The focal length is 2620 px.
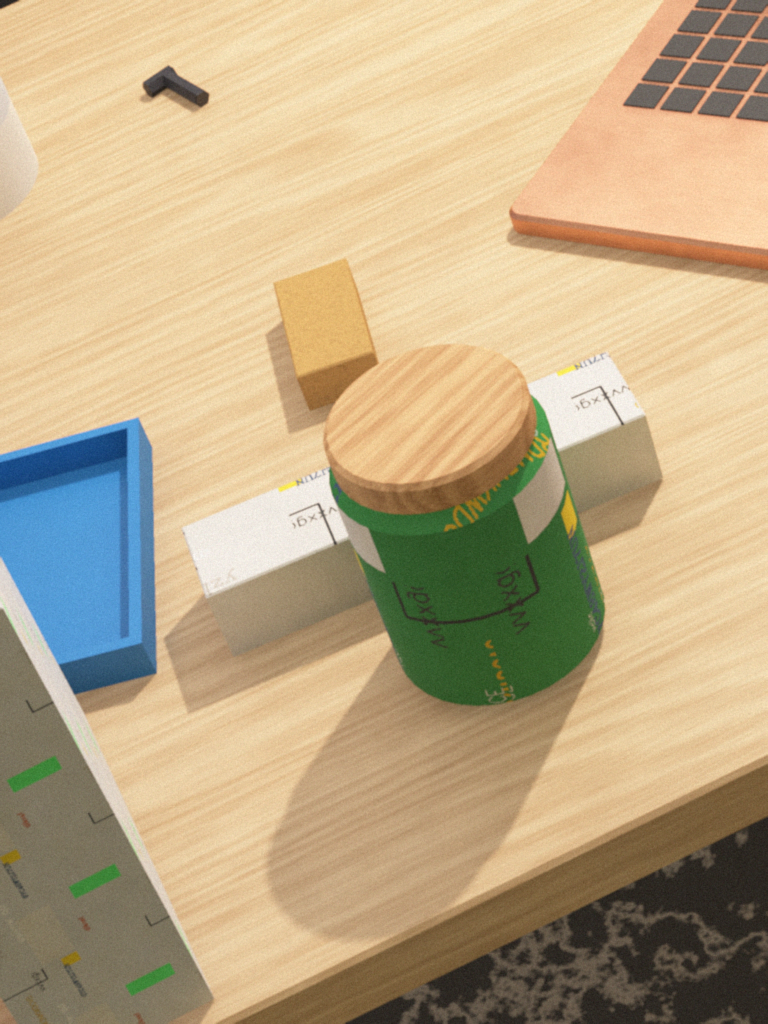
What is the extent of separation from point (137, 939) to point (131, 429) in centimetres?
29.9

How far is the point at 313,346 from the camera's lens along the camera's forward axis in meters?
1.114

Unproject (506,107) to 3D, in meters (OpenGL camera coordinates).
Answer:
(0.058, 0.191, -1.237)

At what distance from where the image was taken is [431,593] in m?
0.920

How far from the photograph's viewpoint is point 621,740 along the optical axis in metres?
0.936

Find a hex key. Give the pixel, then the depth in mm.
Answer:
[175, 85], 1318 mm

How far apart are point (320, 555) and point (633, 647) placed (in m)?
0.126

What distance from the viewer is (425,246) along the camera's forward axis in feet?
3.860

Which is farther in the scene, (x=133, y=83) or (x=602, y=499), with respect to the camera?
(x=133, y=83)

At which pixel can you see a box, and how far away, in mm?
[325,331], 1119 mm

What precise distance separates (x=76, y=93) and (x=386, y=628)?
19.33 inches

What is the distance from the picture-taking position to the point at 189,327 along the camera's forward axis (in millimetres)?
1182

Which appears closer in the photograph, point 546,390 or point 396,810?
point 396,810

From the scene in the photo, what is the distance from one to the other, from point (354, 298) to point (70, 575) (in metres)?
0.174

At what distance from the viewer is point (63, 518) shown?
1.106 meters

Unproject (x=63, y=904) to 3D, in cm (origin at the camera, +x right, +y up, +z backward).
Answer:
(-10.4, -12.7, -84.9)

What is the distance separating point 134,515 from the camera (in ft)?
3.512

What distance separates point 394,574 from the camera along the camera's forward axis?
92.0 centimetres

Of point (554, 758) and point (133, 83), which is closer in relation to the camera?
point (554, 758)
